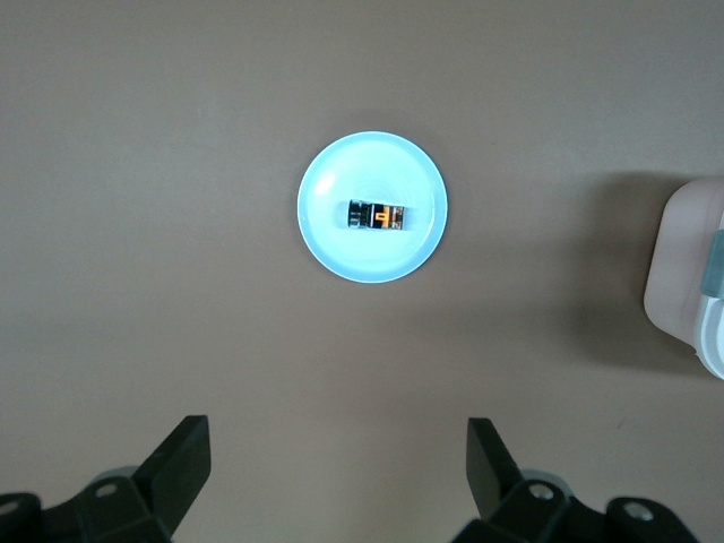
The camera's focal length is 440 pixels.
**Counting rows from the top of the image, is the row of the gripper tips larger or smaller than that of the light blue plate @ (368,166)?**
The row number is larger for the gripper tips.

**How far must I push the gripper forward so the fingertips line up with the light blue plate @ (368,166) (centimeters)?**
Around 40.0 cm forward.

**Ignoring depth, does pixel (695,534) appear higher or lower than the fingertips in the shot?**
In the shot, pixel (695,534) appears lower than the fingertips.

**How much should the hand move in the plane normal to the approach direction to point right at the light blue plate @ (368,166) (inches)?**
Go 0.5 in right and 6.5 in up.

